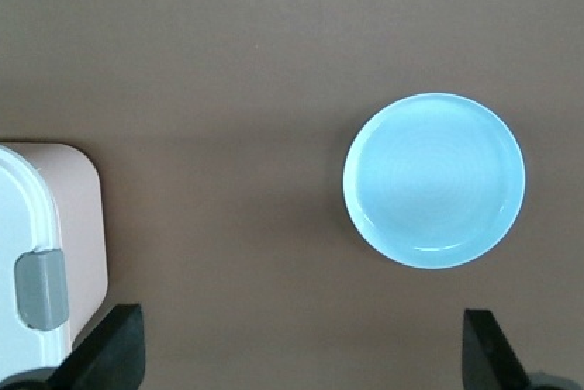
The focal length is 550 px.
(1) Lateral offset direction of the light blue saucer at column 435, row 166 relative to the TCP: left or right?
Solution: right
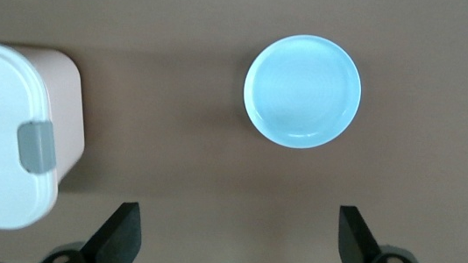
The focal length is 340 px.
(2) Lateral offset direction of the light blue saucer at column 302, row 81 relative to the TCP: left or right?
Solution: right
